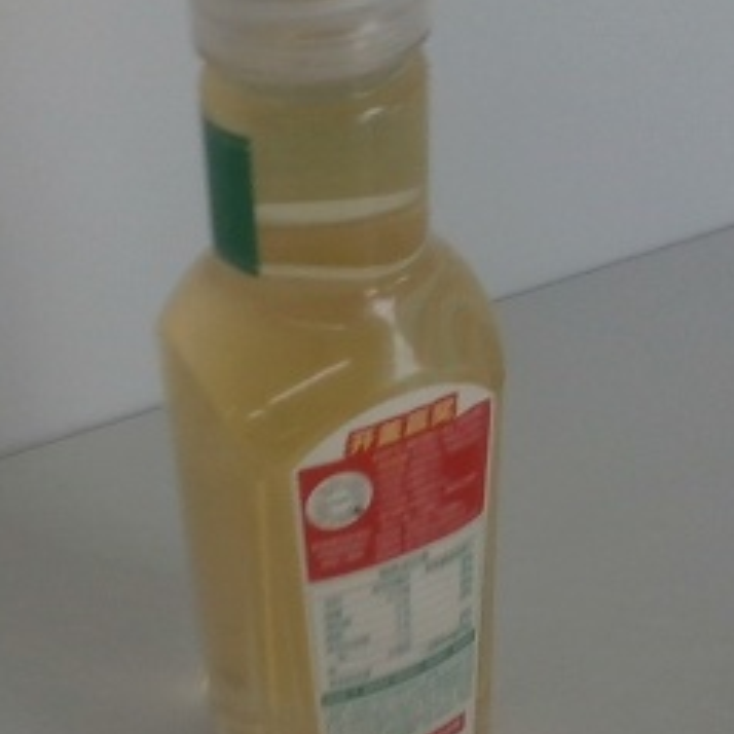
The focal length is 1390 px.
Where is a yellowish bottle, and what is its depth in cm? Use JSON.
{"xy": [328, 328], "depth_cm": 24.2}
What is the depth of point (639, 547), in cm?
39.8
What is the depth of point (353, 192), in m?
0.23
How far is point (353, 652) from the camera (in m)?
0.28
